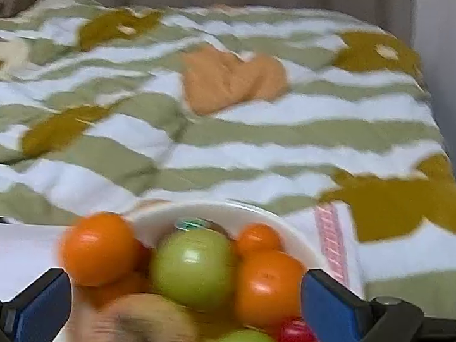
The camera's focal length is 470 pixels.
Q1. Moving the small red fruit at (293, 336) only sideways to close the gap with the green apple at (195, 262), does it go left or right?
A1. left

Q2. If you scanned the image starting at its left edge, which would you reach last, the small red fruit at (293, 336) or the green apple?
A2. the small red fruit

